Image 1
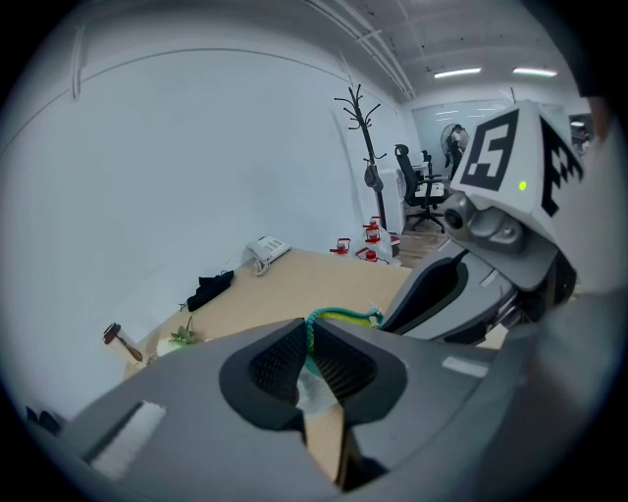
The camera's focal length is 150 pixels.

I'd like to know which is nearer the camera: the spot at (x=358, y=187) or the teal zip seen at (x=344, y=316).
The teal zip seen at (x=344, y=316).
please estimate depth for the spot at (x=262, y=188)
0.79m.
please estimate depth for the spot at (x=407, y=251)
1.55m.
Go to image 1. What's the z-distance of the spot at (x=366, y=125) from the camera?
1.08m.
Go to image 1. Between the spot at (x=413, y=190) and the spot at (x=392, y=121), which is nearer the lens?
The spot at (x=413, y=190).
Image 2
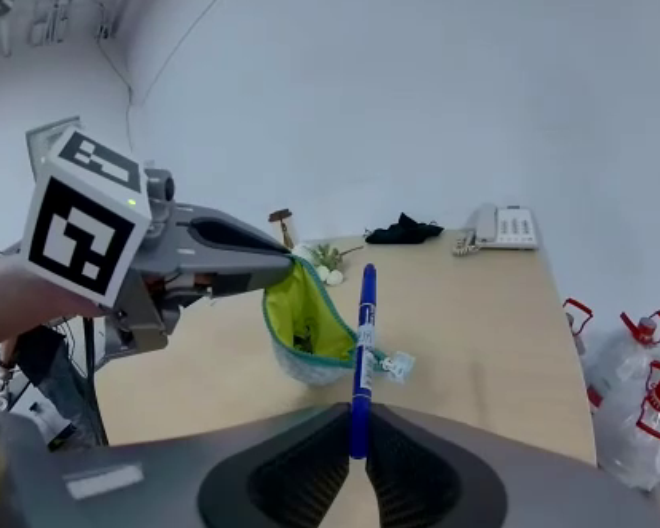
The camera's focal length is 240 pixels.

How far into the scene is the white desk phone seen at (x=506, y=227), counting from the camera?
0.55m.
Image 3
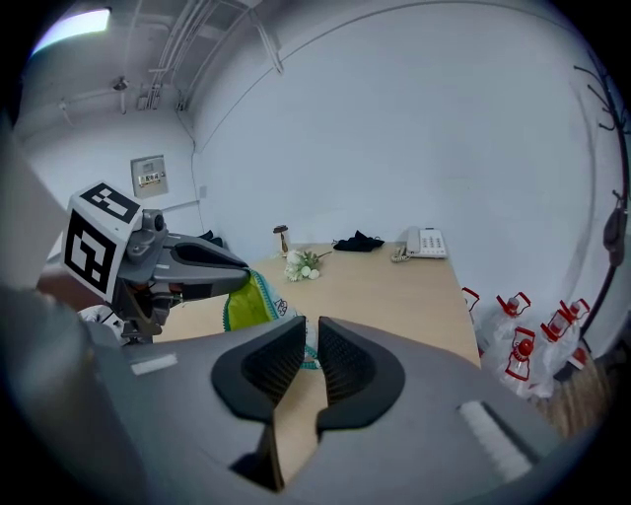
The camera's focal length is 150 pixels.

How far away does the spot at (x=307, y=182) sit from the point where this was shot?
0.90m.
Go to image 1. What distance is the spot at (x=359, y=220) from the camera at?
1.52m.
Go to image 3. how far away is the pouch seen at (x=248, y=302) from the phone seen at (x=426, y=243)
0.67m.
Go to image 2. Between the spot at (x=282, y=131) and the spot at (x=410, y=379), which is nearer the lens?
The spot at (x=410, y=379).
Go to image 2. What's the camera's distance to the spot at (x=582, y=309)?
0.51m.
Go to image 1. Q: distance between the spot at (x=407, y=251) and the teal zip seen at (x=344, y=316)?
1.79m.
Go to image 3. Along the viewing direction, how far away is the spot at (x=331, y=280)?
0.54m.
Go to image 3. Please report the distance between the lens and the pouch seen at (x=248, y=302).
0.16m.
